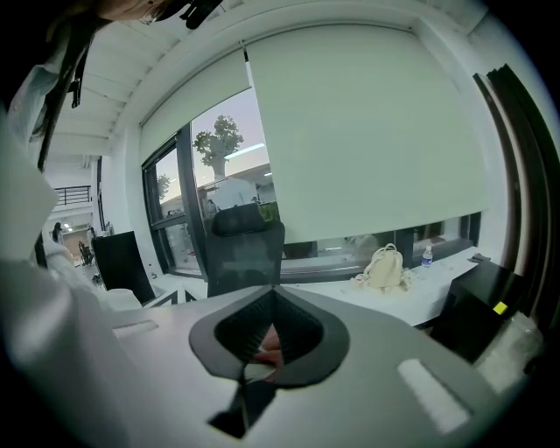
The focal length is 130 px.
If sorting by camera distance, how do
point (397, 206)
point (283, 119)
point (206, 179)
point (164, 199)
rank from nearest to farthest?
point (397, 206)
point (283, 119)
point (206, 179)
point (164, 199)

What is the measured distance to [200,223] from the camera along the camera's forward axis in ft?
3.870

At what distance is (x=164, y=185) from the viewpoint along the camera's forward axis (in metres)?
1.270

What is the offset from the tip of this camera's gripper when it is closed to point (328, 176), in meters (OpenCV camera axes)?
(0.303, -0.301, 0.597)

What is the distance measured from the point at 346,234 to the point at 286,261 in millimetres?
634

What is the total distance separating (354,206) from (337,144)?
36.5cm

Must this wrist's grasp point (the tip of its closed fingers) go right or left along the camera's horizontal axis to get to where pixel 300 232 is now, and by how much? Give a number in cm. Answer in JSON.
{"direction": "right", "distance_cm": 15.5}

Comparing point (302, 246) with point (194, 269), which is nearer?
point (302, 246)

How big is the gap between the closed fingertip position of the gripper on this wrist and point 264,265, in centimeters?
61.3

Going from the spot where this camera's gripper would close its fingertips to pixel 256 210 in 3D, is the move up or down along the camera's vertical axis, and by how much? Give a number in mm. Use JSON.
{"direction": "up", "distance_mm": 106}

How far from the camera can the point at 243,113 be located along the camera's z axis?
0.813 m

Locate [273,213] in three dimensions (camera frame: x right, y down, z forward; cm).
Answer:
(-2.1, -4.6, 89.2)

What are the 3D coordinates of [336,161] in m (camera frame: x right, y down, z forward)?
(0.340, -0.331, 0.676)

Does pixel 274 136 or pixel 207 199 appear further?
pixel 207 199

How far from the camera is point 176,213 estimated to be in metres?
1.226

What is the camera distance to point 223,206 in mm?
1061

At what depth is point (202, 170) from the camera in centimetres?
106.1

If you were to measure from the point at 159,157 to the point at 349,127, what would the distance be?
194.3 centimetres

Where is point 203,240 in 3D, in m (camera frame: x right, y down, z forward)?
(-0.710, 0.199, 1.183)

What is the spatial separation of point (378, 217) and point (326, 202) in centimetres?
32.0

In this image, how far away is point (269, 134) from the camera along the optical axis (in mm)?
761

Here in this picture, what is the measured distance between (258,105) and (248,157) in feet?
1.252

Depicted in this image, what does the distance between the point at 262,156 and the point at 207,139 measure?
591 millimetres

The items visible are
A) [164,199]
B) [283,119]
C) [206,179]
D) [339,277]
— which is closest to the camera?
[283,119]

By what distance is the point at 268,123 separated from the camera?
74.7cm

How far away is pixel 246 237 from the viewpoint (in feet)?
2.495

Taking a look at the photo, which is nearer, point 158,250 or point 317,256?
point 317,256
